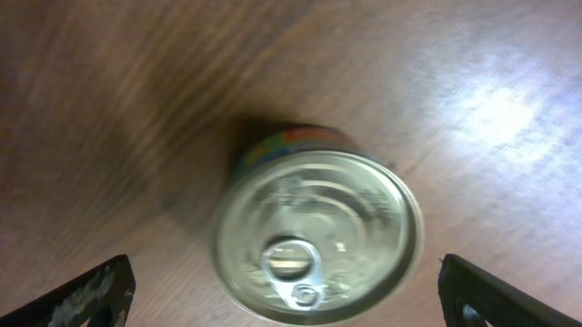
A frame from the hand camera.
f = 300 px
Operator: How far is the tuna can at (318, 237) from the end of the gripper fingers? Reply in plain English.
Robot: About 1.9 cm straight-line.
